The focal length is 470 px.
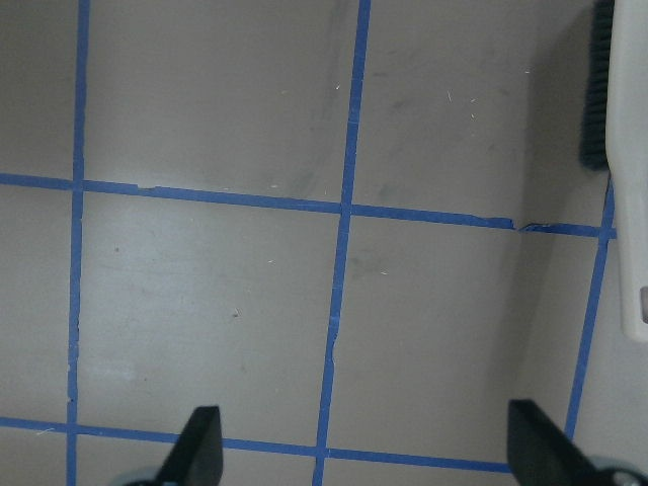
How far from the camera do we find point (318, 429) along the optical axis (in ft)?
1.505

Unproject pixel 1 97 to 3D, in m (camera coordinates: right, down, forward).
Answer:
(-0.288, -0.131, 0.415)

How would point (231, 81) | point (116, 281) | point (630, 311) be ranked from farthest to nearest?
point (116, 281) > point (231, 81) > point (630, 311)

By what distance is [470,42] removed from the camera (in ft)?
1.330

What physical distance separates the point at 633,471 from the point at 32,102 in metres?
0.667

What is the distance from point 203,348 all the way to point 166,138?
0.650ft

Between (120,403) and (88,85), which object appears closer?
(88,85)

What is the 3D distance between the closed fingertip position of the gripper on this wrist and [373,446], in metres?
0.333

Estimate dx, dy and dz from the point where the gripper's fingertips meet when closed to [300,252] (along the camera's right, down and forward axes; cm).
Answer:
(-3.5, -5.0, 27.3)

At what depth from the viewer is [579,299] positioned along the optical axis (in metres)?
0.437

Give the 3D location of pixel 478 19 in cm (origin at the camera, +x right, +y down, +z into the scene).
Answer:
(13.1, -19.3, 40.3)

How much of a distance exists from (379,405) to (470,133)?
26.8 centimetres

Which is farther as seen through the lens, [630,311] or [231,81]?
[231,81]

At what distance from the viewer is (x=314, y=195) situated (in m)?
0.426

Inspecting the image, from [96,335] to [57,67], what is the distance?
0.246 metres

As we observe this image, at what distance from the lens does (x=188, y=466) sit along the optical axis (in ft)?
0.367

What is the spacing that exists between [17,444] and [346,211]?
0.400m

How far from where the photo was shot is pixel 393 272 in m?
0.436

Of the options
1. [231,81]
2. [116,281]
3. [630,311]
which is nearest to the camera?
[630,311]

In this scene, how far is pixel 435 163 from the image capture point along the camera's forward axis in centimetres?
42.1

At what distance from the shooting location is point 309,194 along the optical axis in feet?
1.398

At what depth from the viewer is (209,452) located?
0.131 m

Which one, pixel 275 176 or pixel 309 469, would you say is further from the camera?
pixel 309 469

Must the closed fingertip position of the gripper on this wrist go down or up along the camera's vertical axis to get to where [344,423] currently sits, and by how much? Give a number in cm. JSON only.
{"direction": "down", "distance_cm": 11.7}

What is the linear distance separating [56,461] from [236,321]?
9.26 inches

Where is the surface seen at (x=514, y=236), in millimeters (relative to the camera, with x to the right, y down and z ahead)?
(173, -8, 430)

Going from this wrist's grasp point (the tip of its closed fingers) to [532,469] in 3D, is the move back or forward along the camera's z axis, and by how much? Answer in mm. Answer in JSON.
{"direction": "back", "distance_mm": 32}
